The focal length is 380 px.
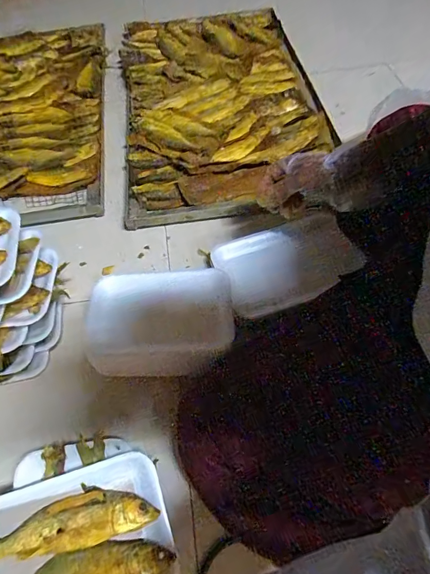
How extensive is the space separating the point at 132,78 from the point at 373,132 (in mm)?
706

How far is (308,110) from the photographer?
82.2 centimetres

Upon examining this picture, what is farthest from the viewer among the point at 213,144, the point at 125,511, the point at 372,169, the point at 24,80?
the point at 24,80

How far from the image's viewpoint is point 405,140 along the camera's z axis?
0.463 metres

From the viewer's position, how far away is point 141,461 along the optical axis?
0.404 m

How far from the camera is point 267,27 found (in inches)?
41.57

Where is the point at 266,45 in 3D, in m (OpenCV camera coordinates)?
(0.132, -0.632, 1.011)

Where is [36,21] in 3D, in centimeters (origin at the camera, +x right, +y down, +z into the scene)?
(-64.6, -95.8, 133.3)

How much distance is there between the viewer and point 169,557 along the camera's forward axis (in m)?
0.354

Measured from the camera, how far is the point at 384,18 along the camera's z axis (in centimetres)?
128.5

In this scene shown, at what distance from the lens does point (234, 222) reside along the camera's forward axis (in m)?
0.686

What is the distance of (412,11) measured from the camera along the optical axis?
49.90 inches

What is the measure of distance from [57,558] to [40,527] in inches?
1.25

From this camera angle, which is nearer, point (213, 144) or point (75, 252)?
point (75, 252)

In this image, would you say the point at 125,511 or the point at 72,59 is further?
the point at 72,59

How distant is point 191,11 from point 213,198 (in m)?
1.236

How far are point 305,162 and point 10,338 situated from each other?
44.8 centimetres

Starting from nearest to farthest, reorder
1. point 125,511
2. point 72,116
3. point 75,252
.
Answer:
1. point 125,511
2. point 75,252
3. point 72,116

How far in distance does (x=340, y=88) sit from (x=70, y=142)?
1.012m

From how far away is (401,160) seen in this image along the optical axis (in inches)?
18.42

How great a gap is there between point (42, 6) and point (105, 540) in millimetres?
1666

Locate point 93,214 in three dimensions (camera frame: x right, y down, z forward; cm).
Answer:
(-22.9, -13.6, 70.4)
